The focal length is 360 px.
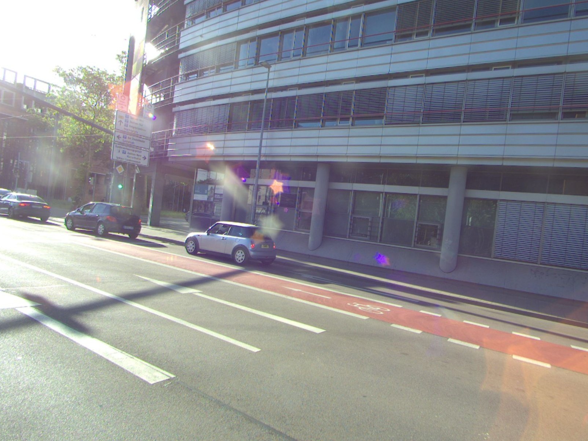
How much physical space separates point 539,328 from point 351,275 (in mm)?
6012

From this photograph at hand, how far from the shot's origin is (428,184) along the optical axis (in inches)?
584

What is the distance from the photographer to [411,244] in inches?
594

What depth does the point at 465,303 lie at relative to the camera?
10560 millimetres

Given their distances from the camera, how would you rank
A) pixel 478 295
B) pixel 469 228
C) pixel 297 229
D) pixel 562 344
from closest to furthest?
pixel 562 344 < pixel 478 295 < pixel 469 228 < pixel 297 229

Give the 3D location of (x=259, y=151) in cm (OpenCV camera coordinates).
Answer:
(-166, -319, 1777)

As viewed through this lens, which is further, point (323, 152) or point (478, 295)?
point (323, 152)

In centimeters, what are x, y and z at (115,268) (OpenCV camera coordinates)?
(-430, 113, 901)

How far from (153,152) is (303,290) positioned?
19829mm

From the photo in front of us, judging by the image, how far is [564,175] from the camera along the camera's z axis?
12405 millimetres

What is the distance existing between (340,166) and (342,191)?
111cm

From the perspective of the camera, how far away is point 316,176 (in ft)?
55.5

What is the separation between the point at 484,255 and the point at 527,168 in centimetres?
339

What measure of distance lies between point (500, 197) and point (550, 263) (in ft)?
9.23

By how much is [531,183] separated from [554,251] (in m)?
2.47

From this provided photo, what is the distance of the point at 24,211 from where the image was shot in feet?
68.2

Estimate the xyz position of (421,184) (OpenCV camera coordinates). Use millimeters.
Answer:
(5361, -1468, 15002)

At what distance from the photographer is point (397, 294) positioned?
10723 millimetres

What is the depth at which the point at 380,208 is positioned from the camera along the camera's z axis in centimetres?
1615

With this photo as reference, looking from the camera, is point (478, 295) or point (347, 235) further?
point (347, 235)

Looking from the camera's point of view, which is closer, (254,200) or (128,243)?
(128,243)

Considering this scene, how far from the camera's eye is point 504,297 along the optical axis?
37.7 feet

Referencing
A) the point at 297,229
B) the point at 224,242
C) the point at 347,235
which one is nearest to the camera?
the point at 224,242
